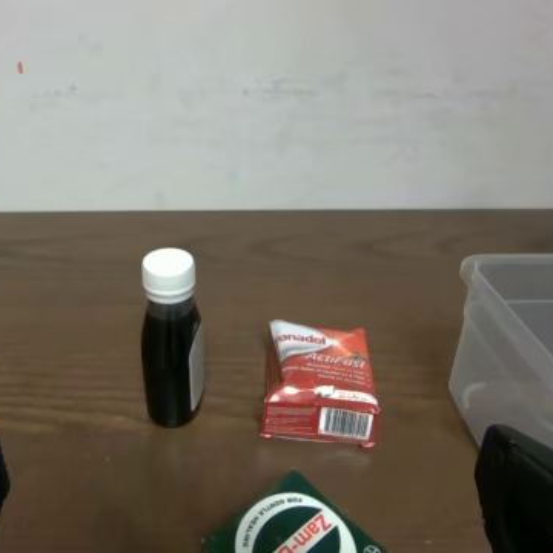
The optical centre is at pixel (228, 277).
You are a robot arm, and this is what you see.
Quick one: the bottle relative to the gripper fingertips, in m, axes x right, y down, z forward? [-0.032, 0.012, 0.196]
